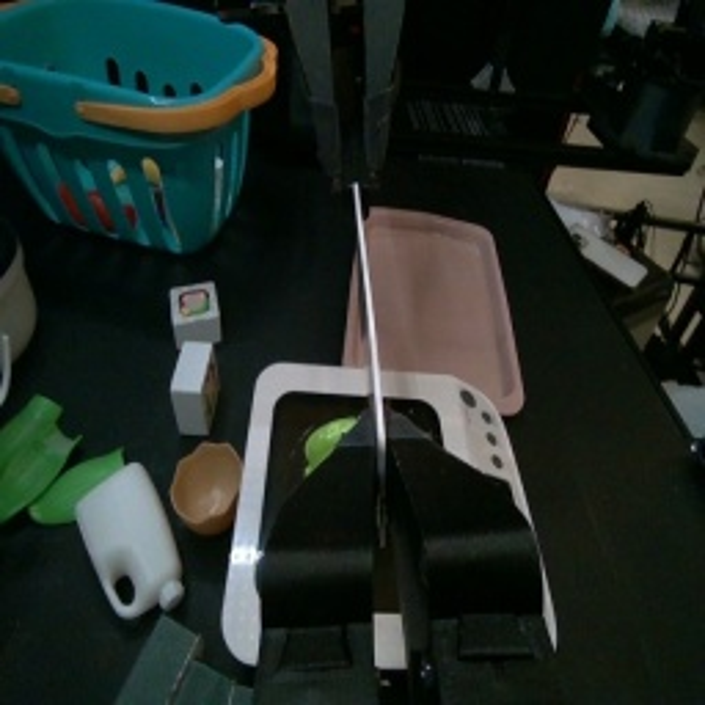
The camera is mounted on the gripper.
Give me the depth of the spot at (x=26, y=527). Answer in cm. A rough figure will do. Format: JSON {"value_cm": 25}
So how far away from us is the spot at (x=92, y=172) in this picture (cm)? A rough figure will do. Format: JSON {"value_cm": 35}
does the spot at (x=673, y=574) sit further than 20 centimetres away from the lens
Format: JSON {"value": true}
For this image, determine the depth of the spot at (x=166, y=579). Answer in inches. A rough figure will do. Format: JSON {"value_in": 9}
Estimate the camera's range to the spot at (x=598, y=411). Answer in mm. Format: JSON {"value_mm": 345}
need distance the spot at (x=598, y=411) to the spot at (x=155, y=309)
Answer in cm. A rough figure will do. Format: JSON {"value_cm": 37}
